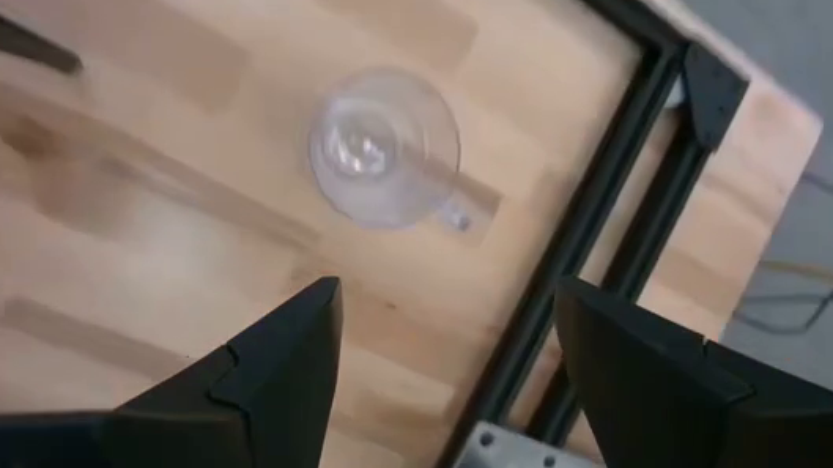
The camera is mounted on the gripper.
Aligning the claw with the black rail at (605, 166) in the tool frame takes 120 mm to the right and 39 mm down.
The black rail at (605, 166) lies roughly 276 mm from the fingertips.
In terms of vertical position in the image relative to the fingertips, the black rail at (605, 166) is further up.
